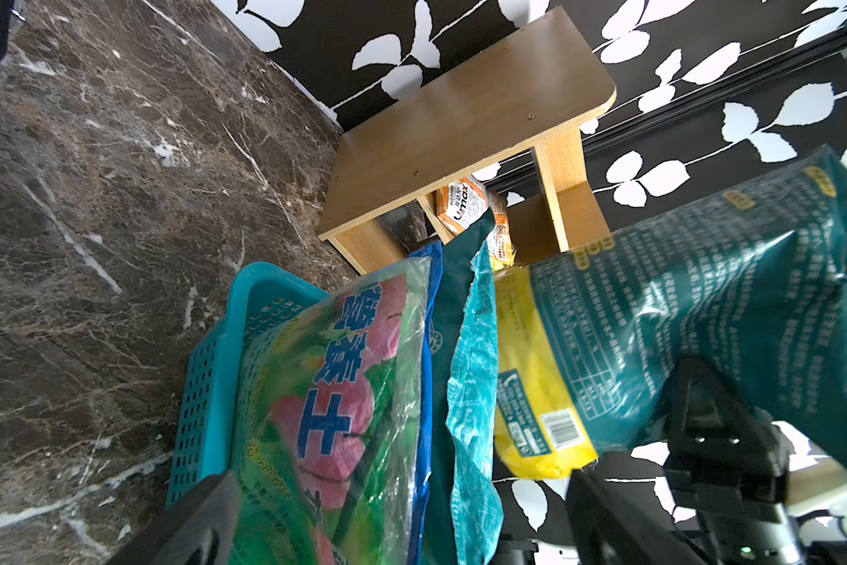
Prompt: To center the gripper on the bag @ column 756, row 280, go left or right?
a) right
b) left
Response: a) right

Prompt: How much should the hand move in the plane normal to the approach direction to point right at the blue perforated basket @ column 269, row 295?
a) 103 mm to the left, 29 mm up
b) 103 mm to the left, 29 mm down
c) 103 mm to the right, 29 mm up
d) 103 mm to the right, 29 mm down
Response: b) 103 mm to the left, 29 mm down

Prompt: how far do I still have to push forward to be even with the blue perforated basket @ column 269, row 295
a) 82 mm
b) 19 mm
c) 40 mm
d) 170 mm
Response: d) 170 mm

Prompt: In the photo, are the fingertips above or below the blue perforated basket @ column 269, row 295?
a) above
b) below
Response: b) below

